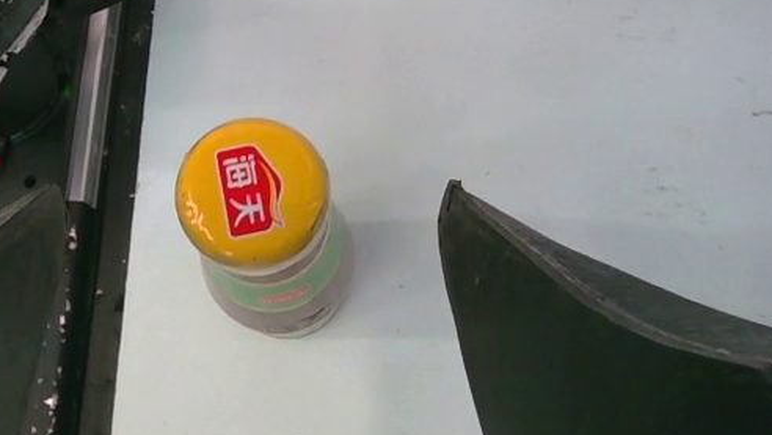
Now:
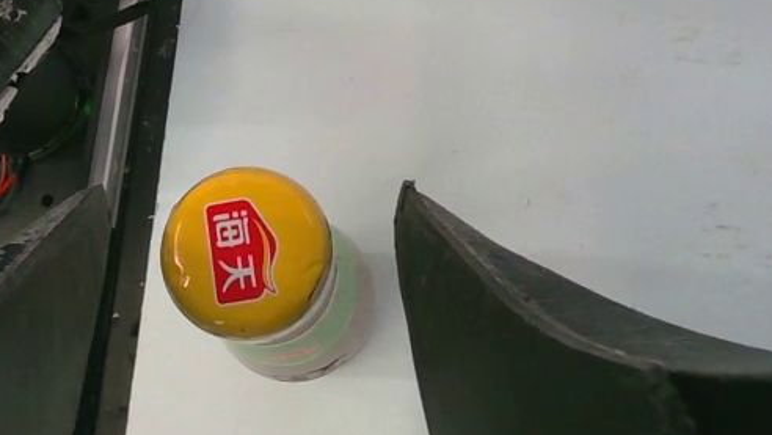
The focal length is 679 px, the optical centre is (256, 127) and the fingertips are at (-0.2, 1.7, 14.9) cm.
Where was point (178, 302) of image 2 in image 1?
[192, 238]
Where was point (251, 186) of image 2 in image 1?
[257, 133]
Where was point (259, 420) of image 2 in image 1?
[243, 382]
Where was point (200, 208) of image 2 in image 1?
[210, 154]
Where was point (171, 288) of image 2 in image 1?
[185, 226]
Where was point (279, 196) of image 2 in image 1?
[282, 142]
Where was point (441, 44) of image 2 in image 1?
[405, 25]
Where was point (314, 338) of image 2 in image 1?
[308, 280]
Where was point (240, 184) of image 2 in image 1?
[246, 132]
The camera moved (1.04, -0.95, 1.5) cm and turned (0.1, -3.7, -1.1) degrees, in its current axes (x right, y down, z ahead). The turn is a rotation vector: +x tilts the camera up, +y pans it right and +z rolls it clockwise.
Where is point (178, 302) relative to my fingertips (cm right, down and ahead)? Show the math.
Match in image 1: (192, 238)
Lens distortion: small
Corrected for the turn = (192, 238) rotated by (-0.1, 3.7, 1.1) degrees = (234, 238)
Parallax in y = 238 − 302 = -64 px
Pixels from centre = 238 − 127 = 111 px
Depth = (focal length × move down − pixels from centre × move ahead) ÷ parallax = (679 × (-0.95) − 111 × 1.5) ÷ (-64) = (-645.05 − 166.5) ÷ (-64) = -811.55 ÷ (-64) = 12.7 cm
Right of the camera = (x − centre x) × depth ÷ focal length = (178 − 256) × 12.7 ÷ 679 = -1.5 cm
Down from the camera = (y − centre y) × depth ÷ focal length = (302 − 127) × 12.7 ÷ 679 = 3.3 cm
From the fingertips = (right, down, depth) − fingertips = (-1.5, 3.3, 12.7) − (-0.2, 1.7, 14.9) = (-1.3, 1.6, -2.2) cm
Would the fingertips close on that exact spot? maybe
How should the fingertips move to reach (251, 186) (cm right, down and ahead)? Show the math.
Match in image 1: (257, 133)
Lens distortion: small
Corrected for the turn = (257, 133) rotated by (-0.1, 3.7, 1.1) degrees = (301, 135)
Parallax in y = 135 − 186 = -51 px
Pixels from centre = 135 − 127 = 8 px
Depth = (focal length × move down − pixels from centre × move ahead) ÷ parallax = (679 × (-0.95) − 8 × 1.5) ÷ (-51) = (-645.05 − 12) ÷ (-51) = -657.05 ÷ (-51) = 12.9 cm
Right of the camera = (x − centre x) × depth ÷ focal length = (251 − 256) × 12.9 ÷ 679 = -0.1 cm
Down from the camera = (y − centre y) × depth ÷ focal length = (186 − 127) × 12.9 ÷ 679 = 1.1 cm
From the fingertips = (right, down, depth) − fingertips = (-0.1, 1.1, 12.9) − (-0.2, 1.7, 14.9) = (0.1, -0.6, -2.0) cm
Would the fingertips close on that exact spot? no
